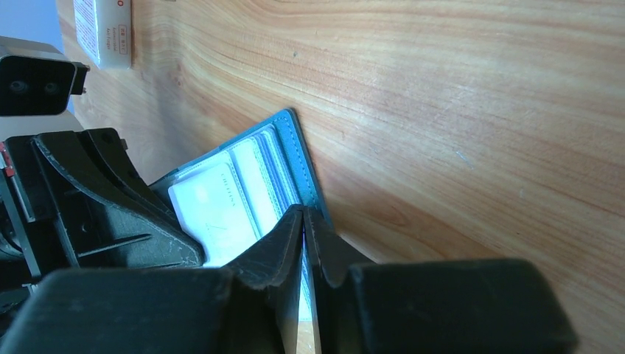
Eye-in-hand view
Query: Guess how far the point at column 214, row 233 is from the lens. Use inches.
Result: 7 in.
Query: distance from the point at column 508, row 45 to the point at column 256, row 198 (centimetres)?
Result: 12 cm.
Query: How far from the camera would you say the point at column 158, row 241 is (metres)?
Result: 0.19 m.
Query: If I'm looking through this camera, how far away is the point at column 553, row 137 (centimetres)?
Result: 8 cm.
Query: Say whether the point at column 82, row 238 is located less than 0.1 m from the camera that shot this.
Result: No.
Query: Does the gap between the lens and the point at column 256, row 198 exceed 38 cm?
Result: No.
